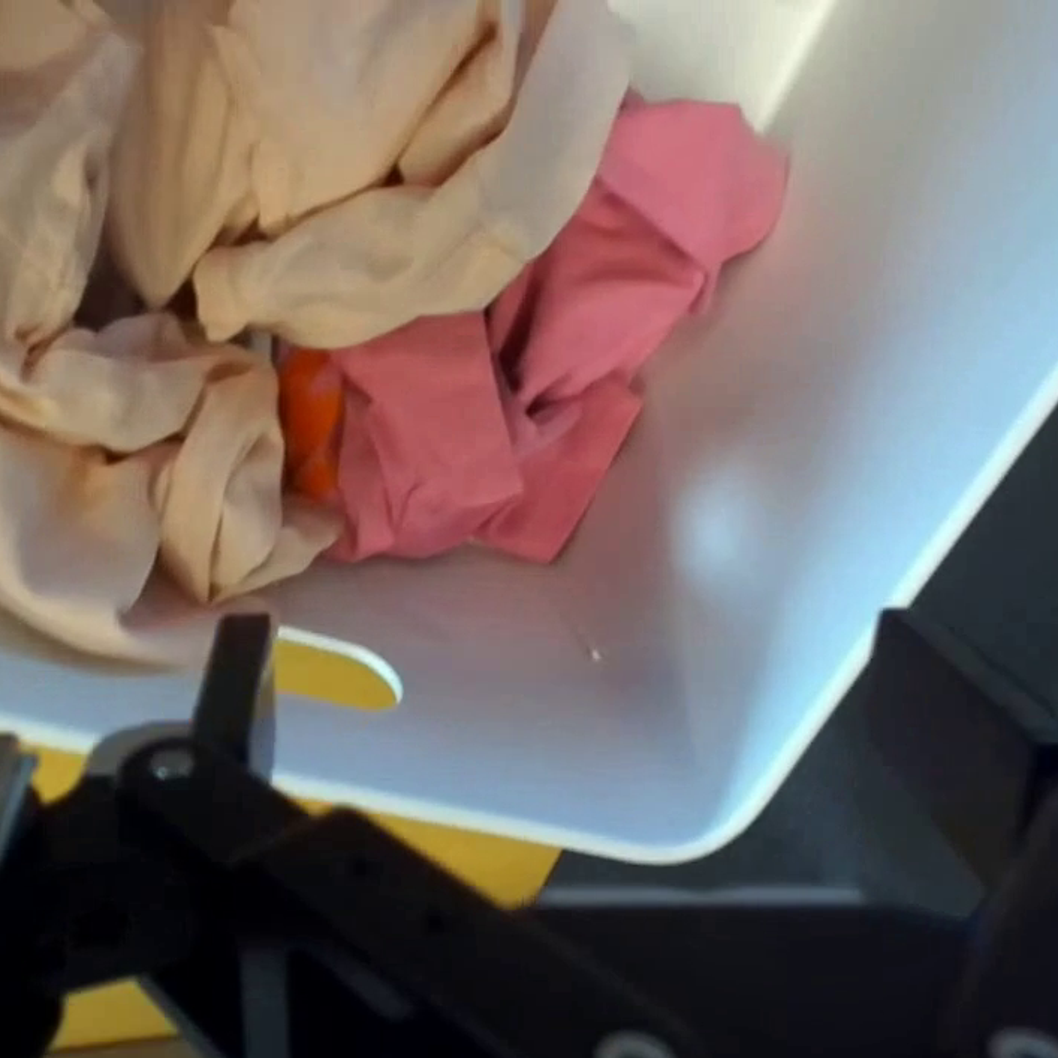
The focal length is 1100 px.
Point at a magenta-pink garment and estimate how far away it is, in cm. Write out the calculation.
Location: (442, 433)
Edges: (344, 519), (786, 173)
Apparent span = sqrt((786 - 344)^2 + (519 - 173)^2) = 561 px
True span ≈ 17.8 cm
Distance = focal length * true span / apparent span = 1100 * 17.8 / 561 = 34.9 cm
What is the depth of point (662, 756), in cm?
32.6
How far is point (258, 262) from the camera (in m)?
0.31
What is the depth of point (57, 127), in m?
0.27
